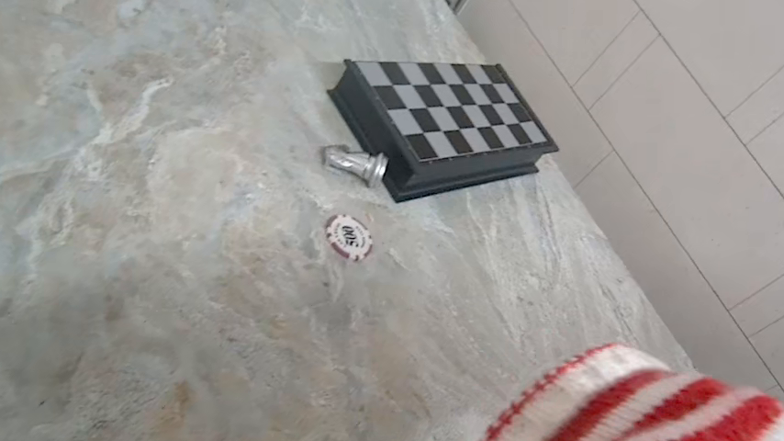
Prompt: distance camera the small chessboard at (451, 121)
[inches] Answer in JSON.
Response: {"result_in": 24.0}

Prompt: is the small chessboard at (451, 121) thinner than 10 inches across
Answer in JSON.
Response: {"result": true}

